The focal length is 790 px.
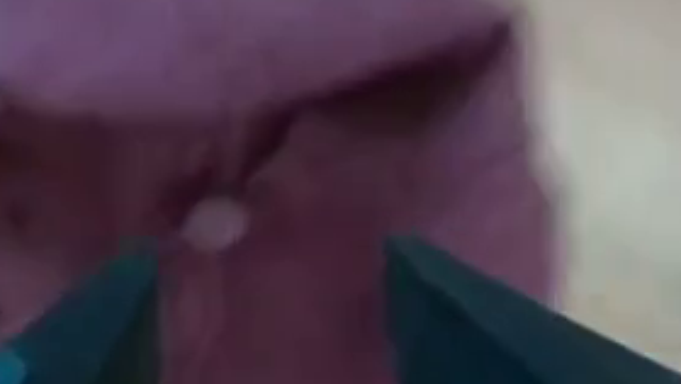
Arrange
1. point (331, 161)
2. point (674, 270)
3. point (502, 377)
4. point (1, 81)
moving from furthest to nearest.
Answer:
1. point (674, 270)
2. point (331, 161)
3. point (1, 81)
4. point (502, 377)

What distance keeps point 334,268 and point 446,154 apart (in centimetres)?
4.8

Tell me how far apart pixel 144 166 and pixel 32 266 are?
3.9 cm

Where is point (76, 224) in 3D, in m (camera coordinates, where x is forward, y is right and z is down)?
(0.192, -0.066, 0.008)

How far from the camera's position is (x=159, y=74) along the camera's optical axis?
160 millimetres

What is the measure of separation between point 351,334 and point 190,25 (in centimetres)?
9.6

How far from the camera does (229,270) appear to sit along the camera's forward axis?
0.216 m

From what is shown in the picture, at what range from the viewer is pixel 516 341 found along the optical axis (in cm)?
7.9

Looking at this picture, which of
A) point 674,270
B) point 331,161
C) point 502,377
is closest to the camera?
point 502,377

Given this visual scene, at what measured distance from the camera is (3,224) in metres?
0.184

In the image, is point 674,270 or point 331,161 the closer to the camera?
point 331,161

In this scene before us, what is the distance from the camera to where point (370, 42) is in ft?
0.536

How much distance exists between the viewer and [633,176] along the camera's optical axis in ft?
0.767

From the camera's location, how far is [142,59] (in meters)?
0.158

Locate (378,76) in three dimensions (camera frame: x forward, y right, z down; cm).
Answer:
(17.1, 0.7, -2.5)

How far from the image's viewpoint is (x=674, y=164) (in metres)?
0.232

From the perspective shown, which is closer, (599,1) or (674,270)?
(599,1)

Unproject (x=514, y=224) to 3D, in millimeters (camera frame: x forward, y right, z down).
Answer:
(185, 38, 7)

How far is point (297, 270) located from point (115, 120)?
66mm

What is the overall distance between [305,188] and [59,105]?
2.48 inches

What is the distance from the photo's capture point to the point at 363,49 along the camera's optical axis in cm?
16.4

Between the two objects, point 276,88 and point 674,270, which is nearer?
point 276,88

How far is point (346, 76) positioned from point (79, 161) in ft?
0.221
